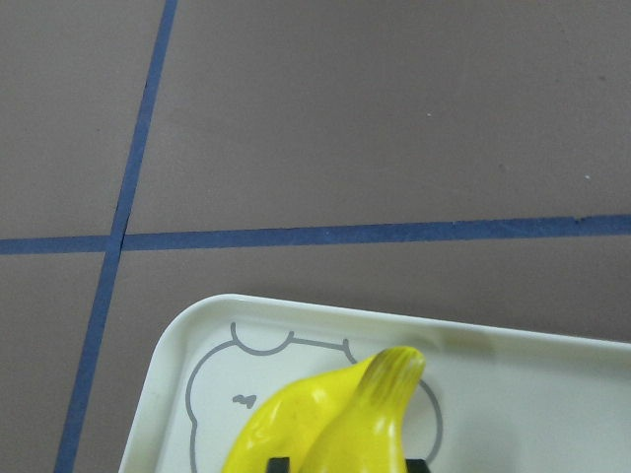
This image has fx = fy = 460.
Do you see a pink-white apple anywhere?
No
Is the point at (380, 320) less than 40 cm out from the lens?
Yes
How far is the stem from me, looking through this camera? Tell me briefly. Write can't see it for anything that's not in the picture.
I'd estimate 16.9 cm.
